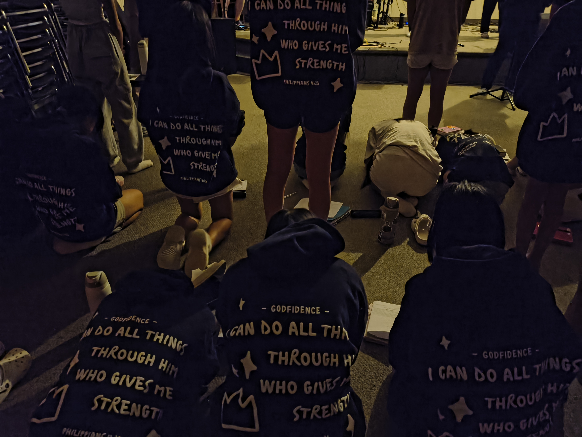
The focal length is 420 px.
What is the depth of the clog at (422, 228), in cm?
235.9
